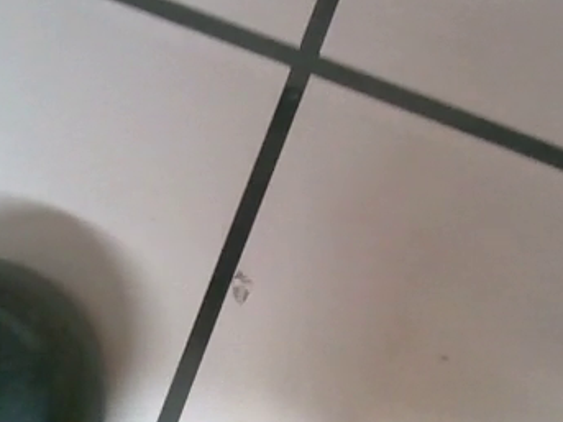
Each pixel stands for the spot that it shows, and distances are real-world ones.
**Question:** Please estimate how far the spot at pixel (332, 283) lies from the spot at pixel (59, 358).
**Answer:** 5.1 cm

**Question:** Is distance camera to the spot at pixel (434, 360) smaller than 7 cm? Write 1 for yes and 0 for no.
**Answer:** 0

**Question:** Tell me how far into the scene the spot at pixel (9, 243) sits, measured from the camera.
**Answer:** 12.8 cm

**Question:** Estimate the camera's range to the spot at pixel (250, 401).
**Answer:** 12.3 cm

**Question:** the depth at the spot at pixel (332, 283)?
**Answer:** 12.2 cm

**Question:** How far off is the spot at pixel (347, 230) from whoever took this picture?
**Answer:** 12.1 cm

